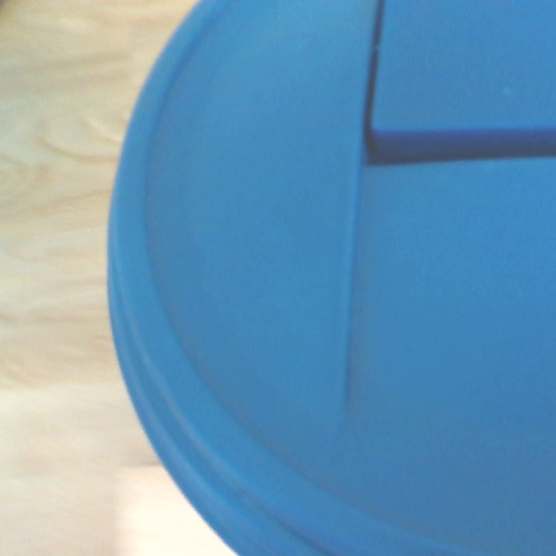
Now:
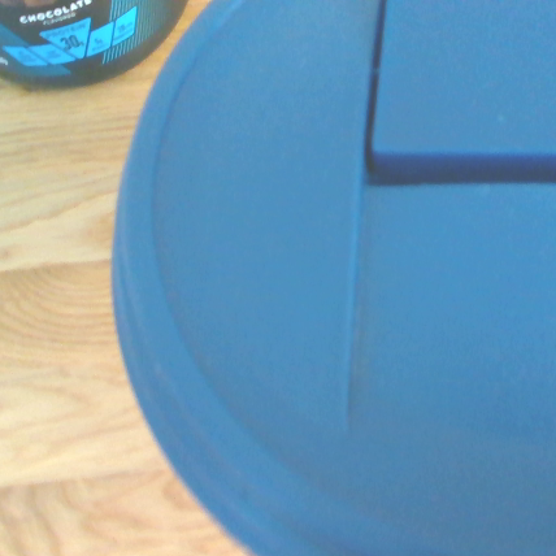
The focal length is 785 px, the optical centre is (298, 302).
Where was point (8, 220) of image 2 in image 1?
out of view
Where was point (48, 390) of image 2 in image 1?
out of view
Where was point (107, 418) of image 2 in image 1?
out of view
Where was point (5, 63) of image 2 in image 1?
out of view
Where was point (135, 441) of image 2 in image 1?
out of view
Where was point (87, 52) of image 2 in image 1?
out of view
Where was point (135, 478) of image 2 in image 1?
out of view
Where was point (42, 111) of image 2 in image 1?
out of view
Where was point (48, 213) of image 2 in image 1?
out of view
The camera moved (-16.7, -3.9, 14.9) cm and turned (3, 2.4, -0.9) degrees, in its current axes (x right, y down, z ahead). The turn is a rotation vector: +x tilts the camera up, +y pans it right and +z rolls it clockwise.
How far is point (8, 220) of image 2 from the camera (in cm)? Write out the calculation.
In image 1: out of view, so can't triangulate
Depth by eye ≈ 38.2 cm
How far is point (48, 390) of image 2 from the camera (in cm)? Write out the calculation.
In image 1: out of view, so can't triangulate
Depth by eye ≈ 34.4 cm
